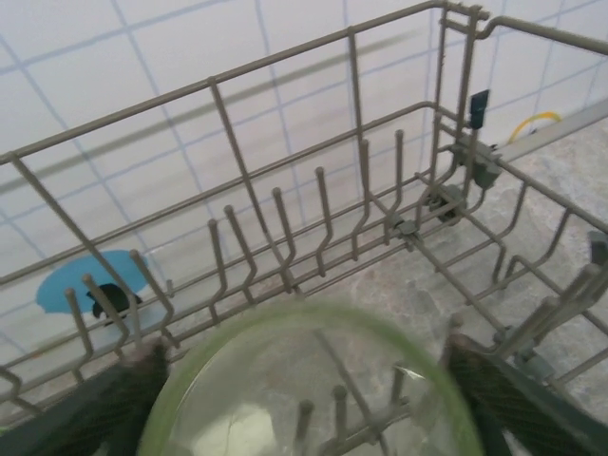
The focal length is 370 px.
Input: Should the hand be moved left or right to match up with the dish rack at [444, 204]?
Output: right
Input: Moving forward 8 cm along where it's aimed, does the hand stay short of the dish rack? Yes or no?
Output: Yes
